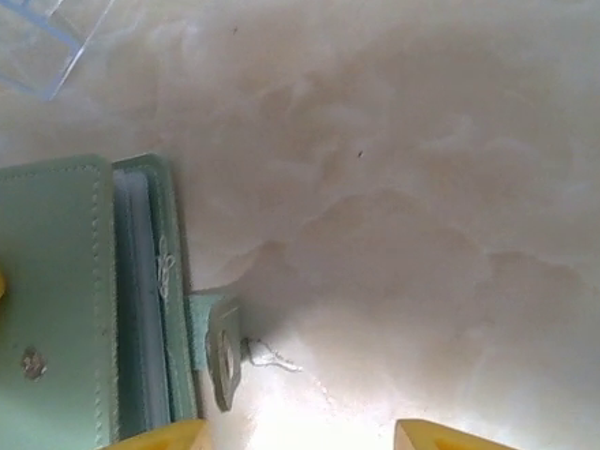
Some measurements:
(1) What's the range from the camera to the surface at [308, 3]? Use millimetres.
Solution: 137 mm
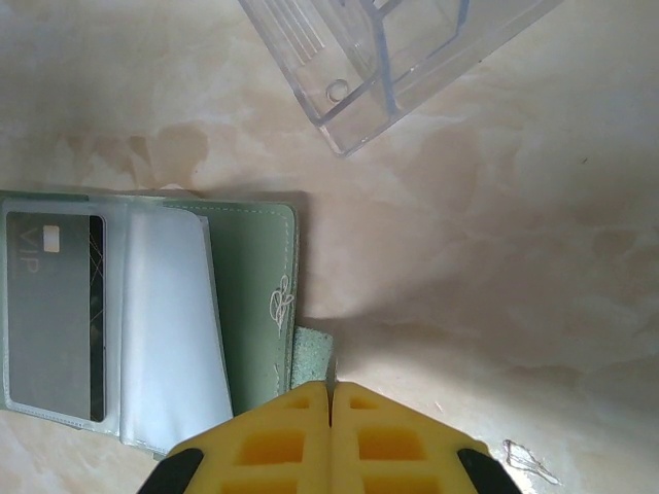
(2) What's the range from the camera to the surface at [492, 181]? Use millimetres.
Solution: 118 mm
